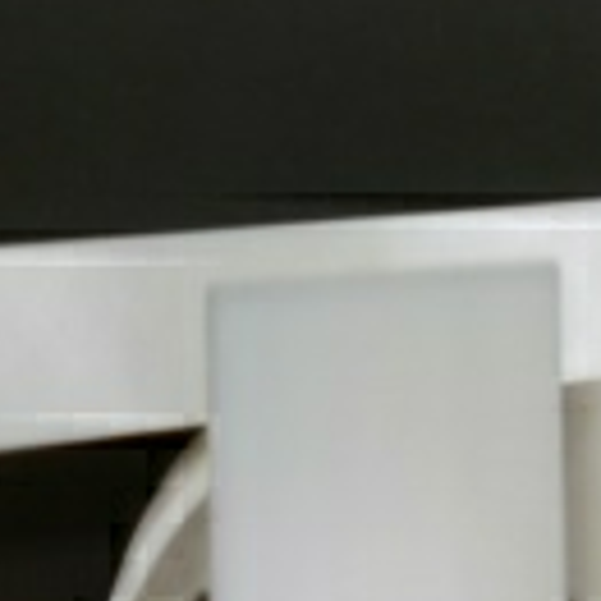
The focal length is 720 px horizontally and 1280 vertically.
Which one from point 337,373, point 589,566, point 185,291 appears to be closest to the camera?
point 337,373

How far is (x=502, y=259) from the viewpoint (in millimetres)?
141

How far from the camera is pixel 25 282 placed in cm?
13.1

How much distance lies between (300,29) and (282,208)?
0.076 ft

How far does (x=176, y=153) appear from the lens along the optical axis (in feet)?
0.533

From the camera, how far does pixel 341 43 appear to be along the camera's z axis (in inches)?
6.51

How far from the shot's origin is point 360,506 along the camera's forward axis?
0.356 ft

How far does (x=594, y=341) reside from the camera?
14.4 centimetres

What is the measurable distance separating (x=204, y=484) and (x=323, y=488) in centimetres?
3.6

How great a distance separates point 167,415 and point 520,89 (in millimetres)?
94

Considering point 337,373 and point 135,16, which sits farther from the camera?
point 135,16

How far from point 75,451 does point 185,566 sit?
0.093ft

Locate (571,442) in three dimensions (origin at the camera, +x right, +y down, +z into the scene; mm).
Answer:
(63, 19, 167)

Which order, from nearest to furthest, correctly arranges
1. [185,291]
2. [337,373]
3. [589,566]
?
[337,373] → [185,291] → [589,566]

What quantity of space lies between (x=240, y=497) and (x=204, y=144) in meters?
0.066

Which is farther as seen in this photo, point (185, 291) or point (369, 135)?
point (369, 135)

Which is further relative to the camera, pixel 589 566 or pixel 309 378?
pixel 589 566

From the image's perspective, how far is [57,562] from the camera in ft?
0.536

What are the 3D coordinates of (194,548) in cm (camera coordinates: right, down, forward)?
(-2.3, 3.0, 15.9)

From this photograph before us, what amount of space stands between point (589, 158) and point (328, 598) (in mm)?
102

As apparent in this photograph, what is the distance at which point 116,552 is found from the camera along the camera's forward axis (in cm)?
16.5

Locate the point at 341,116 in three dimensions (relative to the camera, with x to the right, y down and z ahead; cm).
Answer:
(1.0, -2.4, 16.6)

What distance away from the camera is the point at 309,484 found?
10.9 centimetres
